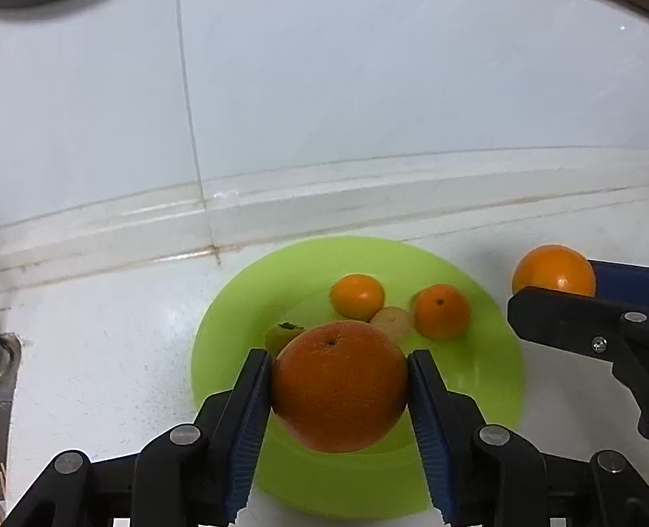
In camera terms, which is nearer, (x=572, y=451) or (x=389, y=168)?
(x=572, y=451)

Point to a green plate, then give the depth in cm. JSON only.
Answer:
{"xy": [481, 370], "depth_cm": 25.1}

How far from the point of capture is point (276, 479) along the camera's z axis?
193 millimetres

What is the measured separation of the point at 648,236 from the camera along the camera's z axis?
0.388 metres

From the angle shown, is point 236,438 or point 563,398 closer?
point 236,438

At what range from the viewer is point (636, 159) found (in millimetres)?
443

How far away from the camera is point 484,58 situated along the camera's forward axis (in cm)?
30.2

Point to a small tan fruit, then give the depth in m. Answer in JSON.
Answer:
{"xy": [391, 317], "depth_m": 0.264}

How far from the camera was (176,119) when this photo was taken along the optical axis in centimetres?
27.3

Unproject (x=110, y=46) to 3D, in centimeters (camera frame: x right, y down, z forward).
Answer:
(-14.8, -14.7, 21.8)

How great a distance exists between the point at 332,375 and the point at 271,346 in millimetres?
153

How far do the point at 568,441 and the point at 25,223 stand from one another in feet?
1.510

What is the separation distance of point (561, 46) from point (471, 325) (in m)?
0.291

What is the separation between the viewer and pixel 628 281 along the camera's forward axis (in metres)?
0.121

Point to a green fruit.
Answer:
(280, 336)

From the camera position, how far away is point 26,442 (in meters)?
0.204

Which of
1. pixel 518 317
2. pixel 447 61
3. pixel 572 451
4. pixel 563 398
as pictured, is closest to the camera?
pixel 518 317

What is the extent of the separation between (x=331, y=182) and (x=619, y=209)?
1.291 ft

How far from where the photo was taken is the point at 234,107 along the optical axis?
0.281 metres

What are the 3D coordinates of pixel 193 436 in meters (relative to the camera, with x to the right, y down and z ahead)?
(-0.028, 0.037, 0.077)
